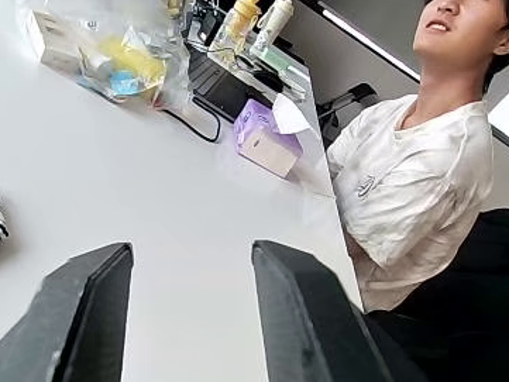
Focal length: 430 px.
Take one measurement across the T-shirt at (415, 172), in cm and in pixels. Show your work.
True size: about 36.3 cm
Endpoints: (398, 99), (438, 271)
Apparent size = sqrt((438 - 398)^2 + (271 - 99)^2) = 177 px
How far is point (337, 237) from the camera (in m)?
0.659
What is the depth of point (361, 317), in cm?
6.8
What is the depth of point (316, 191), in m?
0.758
